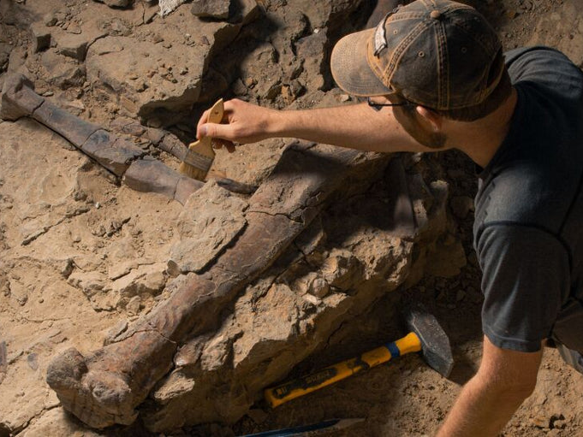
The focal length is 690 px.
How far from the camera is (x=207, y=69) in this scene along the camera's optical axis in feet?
11.9

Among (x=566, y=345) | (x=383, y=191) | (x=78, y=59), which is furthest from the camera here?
(x=78, y=59)

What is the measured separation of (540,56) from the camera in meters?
2.38

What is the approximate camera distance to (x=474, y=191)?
3.60 meters

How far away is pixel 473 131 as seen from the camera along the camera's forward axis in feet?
6.77

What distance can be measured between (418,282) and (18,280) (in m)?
1.88

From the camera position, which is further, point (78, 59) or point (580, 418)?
point (78, 59)

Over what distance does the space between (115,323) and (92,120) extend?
129 centimetres

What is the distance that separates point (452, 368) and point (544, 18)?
2181 mm

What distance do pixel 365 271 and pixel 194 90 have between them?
1.33 m

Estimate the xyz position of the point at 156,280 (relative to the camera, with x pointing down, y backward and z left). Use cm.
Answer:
(25, -281, 55)

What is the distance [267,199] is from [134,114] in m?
1.14

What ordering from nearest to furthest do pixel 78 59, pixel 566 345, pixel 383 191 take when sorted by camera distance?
1. pixel 566 345
2. pixel 383 191
3. pixel 78 59

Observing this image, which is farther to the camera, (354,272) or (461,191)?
(461,191)

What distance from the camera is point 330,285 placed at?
2.83 metres

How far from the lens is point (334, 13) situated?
12.6 feet

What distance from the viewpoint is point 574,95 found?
2152 millimetres

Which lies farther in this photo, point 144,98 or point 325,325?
point 144,98

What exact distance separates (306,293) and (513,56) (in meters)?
1.21

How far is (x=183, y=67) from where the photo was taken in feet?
11.7

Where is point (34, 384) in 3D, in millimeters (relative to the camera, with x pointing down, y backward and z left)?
(644, -2676, 996)

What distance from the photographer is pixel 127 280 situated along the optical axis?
2.85 meters

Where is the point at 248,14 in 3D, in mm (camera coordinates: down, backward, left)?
(-1101, -3711, 231)
